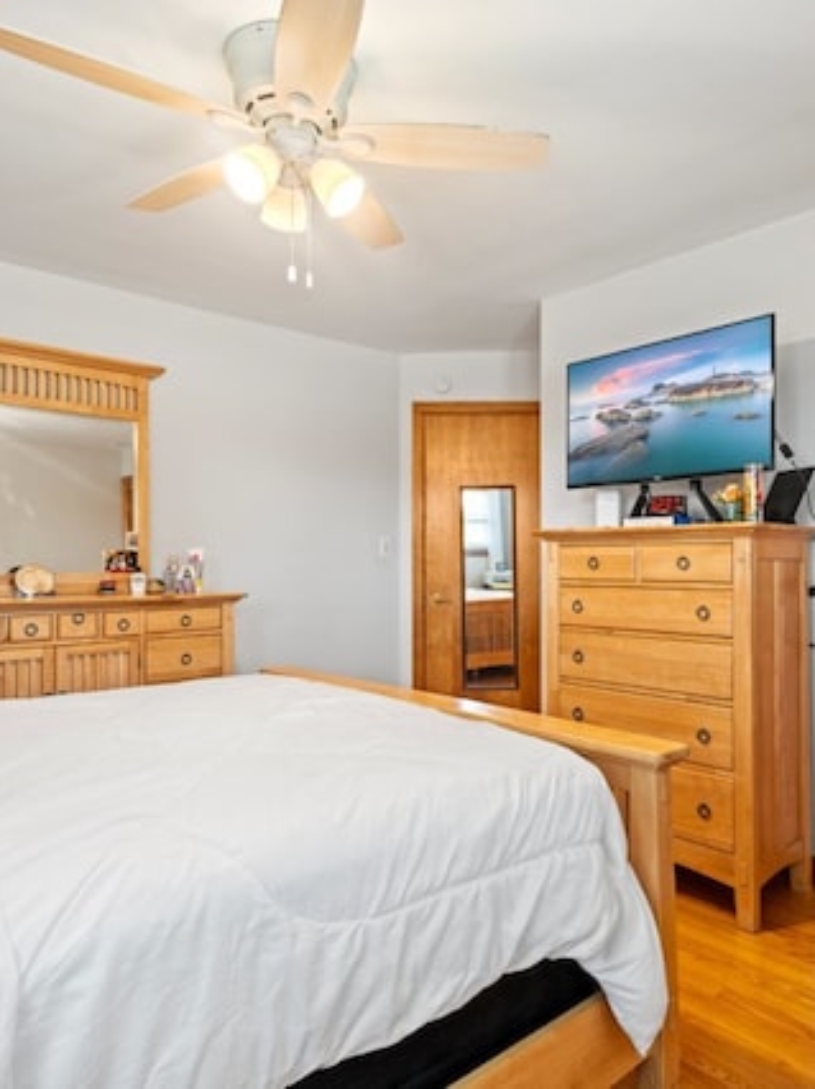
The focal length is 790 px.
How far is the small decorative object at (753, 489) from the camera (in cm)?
279.4
